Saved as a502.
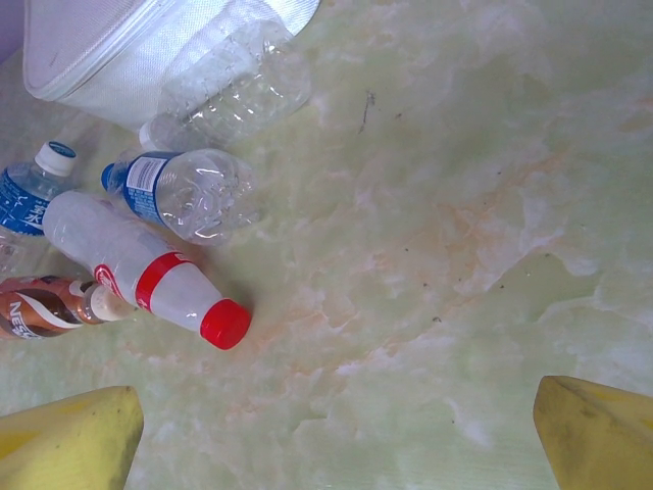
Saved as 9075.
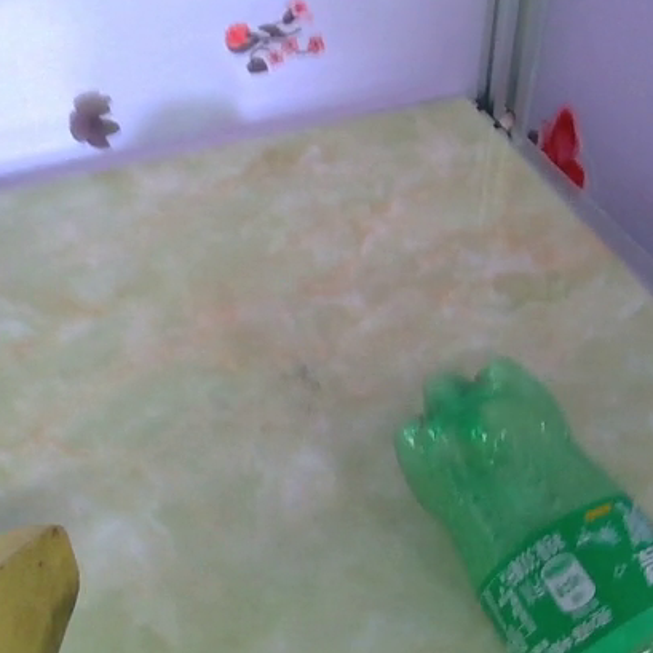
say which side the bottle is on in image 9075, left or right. right
